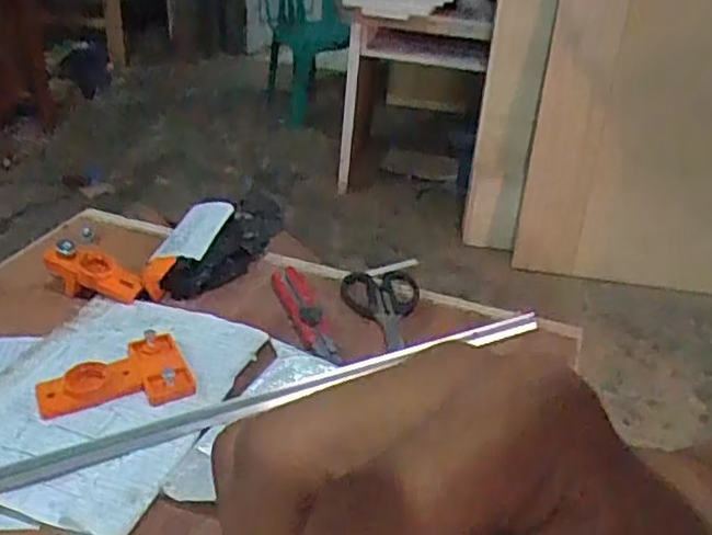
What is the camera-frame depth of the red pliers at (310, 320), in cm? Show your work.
Edge pixels: (282, 268), (333, 362)
Real size parallel to the image plane: about 10.4 cm
Apparent size = sqrt((333 - 282)^2 + (362 - 268)^2) = 107 px
Focal length: about 710 px
Distance from the camera = focal length * real size / apparent size = 710 * 10.4 / 107 = 69.0 cm
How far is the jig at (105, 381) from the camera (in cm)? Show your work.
Edge pixels: (38, 409), (185, 360)
Real size parallel to the image plane: about 12.8 cm
Apparent size = sqrt((185 - 38)^2 + (409 - 360)^2) = 155 px
Distance from the camera = focal length * real size / apparent size = 710 * 12.8 / 155 = 58.6 cm
